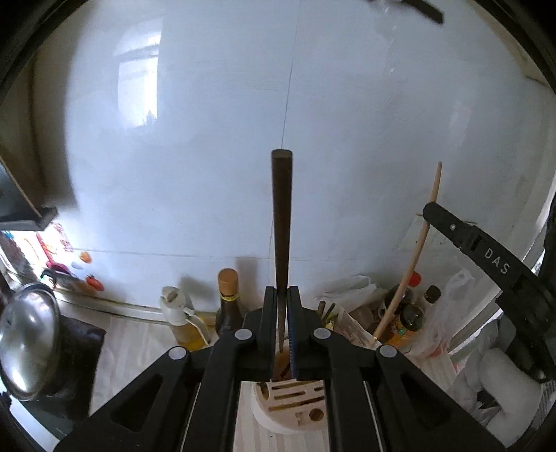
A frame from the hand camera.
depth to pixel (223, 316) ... 36.5 centimetres
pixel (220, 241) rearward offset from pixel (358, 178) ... 4.7 centimetres
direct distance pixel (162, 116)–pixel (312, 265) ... 33.9 centimetres
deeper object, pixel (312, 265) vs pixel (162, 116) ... pixel (312, 265)
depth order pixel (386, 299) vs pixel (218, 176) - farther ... pixel (386, 299)
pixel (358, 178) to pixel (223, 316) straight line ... 32.6 centimetres
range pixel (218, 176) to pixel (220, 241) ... 11.0 centimetres
